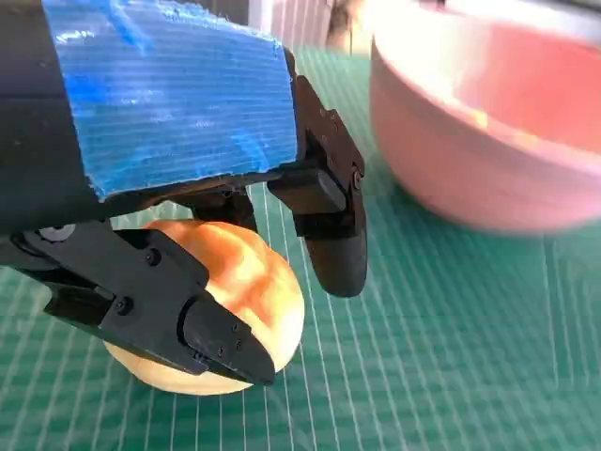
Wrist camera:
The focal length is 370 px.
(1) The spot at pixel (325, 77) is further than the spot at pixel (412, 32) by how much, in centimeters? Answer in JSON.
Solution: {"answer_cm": 12.4}
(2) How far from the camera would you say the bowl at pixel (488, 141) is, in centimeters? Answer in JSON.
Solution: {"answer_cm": 16.4}
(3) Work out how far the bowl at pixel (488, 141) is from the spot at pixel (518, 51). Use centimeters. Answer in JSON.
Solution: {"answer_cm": 18.6}
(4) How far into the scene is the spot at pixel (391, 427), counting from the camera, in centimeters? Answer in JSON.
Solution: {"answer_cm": 16.2}
